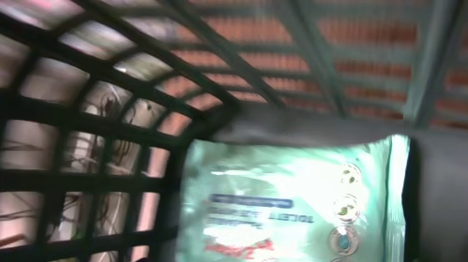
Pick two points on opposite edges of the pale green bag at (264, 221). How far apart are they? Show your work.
Real size ~ 12.6 cm
Endpoints: (180, 218), (404, 228)
Apparent size = sqrt((404 - 180)**2 + (228 - 218)**2) = 224 px
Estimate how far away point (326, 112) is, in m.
0.162
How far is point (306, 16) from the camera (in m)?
0.079
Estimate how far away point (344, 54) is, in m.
0.094
